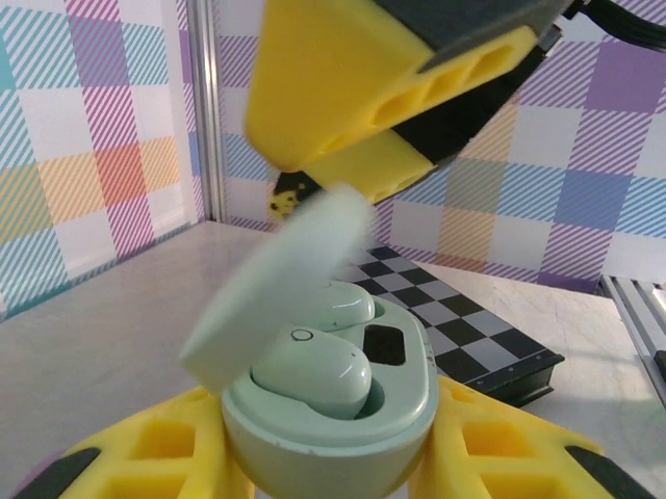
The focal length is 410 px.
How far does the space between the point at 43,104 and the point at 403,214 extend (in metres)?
0.566

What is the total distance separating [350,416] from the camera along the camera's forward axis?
0.064 m

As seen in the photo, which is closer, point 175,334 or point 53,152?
point 175,334

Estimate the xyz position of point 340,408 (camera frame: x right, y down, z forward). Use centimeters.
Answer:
(0.2, 2.4, 6.3)

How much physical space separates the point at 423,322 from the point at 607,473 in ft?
1.298

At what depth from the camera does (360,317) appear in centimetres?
9.6

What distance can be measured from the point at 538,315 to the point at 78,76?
703mm

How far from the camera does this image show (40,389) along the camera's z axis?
0.387 m

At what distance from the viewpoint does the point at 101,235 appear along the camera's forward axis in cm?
63.6

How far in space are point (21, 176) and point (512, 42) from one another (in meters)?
0.604

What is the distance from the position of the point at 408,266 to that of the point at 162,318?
0.328 meters

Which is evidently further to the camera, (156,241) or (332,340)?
(156,241)

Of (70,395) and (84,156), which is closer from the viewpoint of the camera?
(70,395)

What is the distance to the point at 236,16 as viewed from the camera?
2.376 ft

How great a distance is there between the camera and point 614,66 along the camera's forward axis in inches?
21.98

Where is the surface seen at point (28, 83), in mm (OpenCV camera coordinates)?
(-368, -207, 499)

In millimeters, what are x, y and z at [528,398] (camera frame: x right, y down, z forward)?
(194, 143, 390)

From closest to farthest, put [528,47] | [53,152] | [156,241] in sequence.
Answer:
1. [528,47]
2. [53,152]
3. [156,241]

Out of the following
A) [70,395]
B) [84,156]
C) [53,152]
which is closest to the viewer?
[70,395]

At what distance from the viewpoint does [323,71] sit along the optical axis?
74mm

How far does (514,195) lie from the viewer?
0.665 m

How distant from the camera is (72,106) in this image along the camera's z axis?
556 millimetres

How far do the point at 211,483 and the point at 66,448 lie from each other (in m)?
0.362
